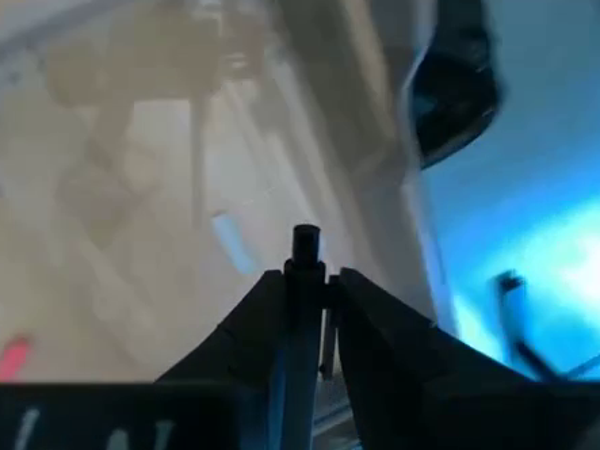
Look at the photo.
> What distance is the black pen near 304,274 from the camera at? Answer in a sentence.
The distance from the camera to the black pen near 304,274 is 0.101 meters.
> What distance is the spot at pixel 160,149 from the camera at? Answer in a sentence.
The distance from the camera to the spot at pixel 160,149 is 0.201 meters.
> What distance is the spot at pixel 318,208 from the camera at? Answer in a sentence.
The distance from the camera to the spot at pixel 318,208 is 0.242 meters.
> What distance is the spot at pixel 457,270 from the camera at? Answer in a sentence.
The distance from the camera to the spot at pixel 457,270 is 0.298 meters.
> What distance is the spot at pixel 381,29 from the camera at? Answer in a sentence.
The distance from the camera to the spot at pixel 381,29 is 0.206 meters.
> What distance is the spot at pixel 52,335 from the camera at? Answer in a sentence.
The distance from the camera to the spot at pixel 52,335 is 0.229 meters.
